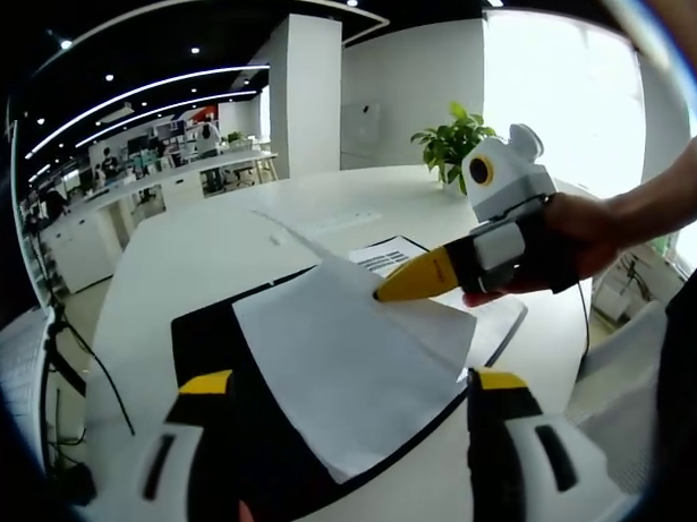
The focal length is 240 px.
Which is closest to the camera between the point at x=371, y=319 and the page at x=339, y=368?

The page at x=339, y=368.

camera to the point at x=400, y=231 distance pls

54.8 cm.

What distance separates the page at x=339, y=368 from the point at x=338, y=285?

14.3 cm.

Looking at this photo, what's the depth of the point at x=289, y=152?

253.7 cm.

